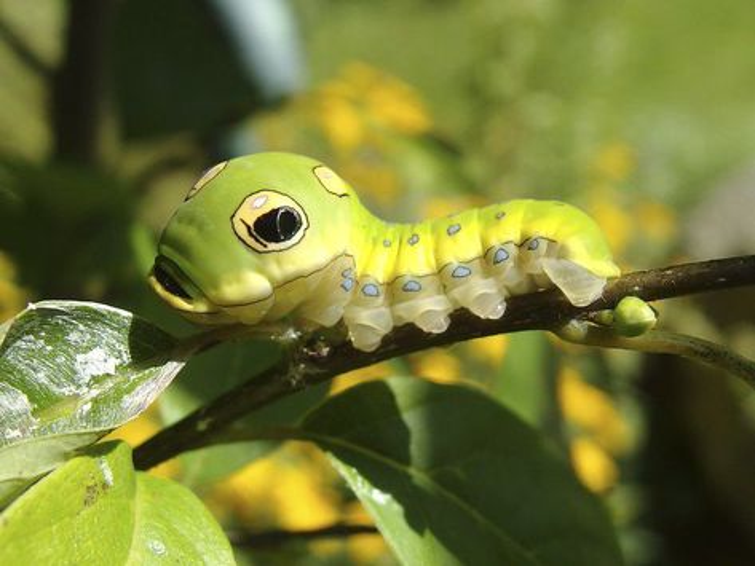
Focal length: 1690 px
the thin stem seen at 412,341 depth estimate ... 13.4 cm
